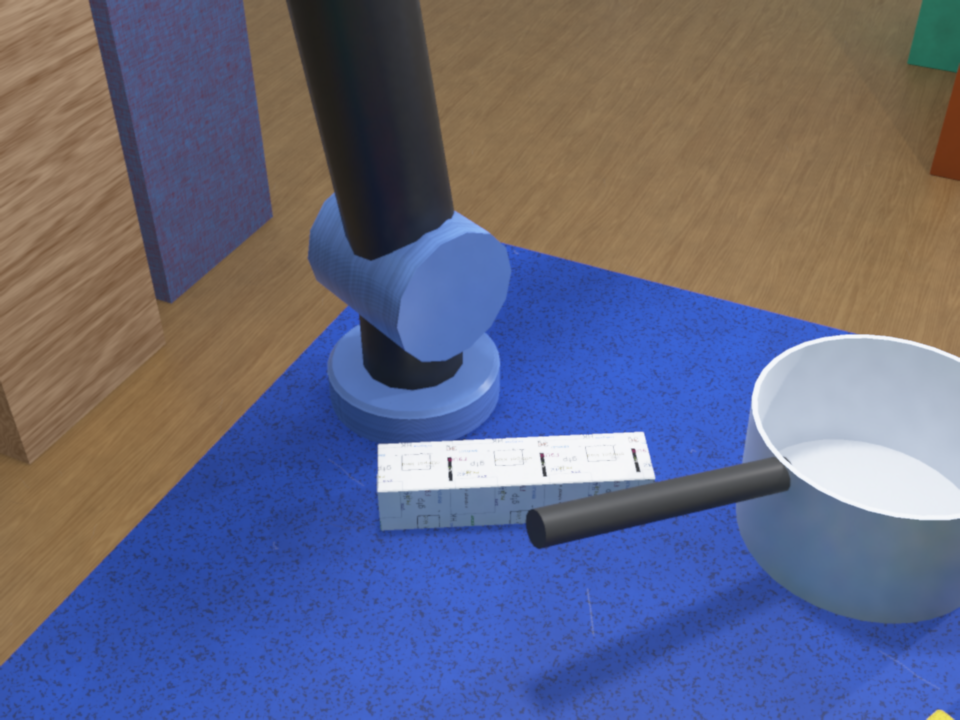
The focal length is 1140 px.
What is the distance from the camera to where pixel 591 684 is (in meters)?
0.67

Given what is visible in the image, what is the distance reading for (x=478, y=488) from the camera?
744 mm

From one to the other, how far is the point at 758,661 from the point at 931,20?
253.9 centimetres

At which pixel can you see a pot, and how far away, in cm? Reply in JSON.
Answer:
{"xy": [851, 446], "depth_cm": 81.9}

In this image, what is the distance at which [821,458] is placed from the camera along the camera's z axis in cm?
81.0

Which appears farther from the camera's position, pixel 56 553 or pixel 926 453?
pixel 56 553

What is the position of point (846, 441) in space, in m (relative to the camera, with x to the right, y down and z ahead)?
(0.264, 0.059, 0.824)

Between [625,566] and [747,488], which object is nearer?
[747,488]

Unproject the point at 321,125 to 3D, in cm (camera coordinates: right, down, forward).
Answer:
(-9.7, -14.3, 69.7)

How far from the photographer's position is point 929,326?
2.04 m

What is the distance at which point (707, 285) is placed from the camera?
214.8 cm

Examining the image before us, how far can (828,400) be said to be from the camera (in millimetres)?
802

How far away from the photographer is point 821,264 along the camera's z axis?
7.218 ft

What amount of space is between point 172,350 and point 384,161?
139.6 centimetres

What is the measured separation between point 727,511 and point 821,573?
95 millimetres

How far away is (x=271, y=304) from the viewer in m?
2.11

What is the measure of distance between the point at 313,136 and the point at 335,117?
199.3cm

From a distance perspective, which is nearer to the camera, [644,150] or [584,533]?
[584,533]
